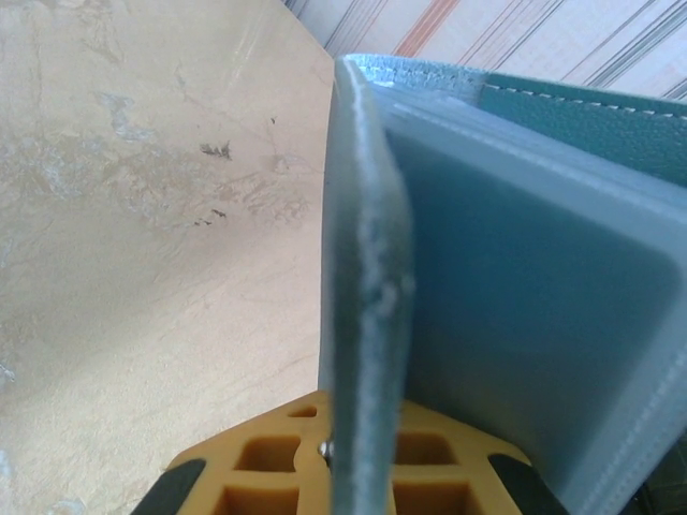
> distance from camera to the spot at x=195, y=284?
0.308 m
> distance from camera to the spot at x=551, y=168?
0.066 m
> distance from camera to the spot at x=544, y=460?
0.076 m
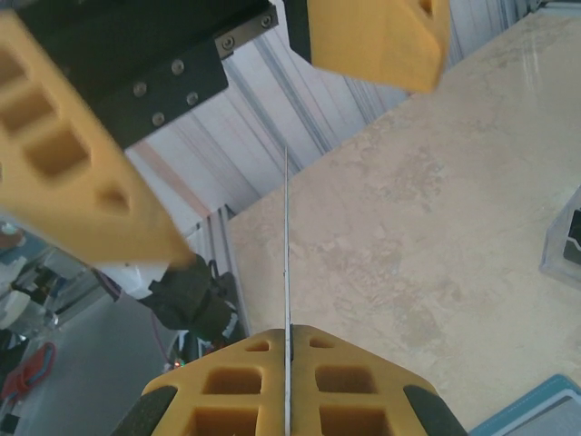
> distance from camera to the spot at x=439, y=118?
0.601 m
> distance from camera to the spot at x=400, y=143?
0.614 m
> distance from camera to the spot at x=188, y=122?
0.679 m
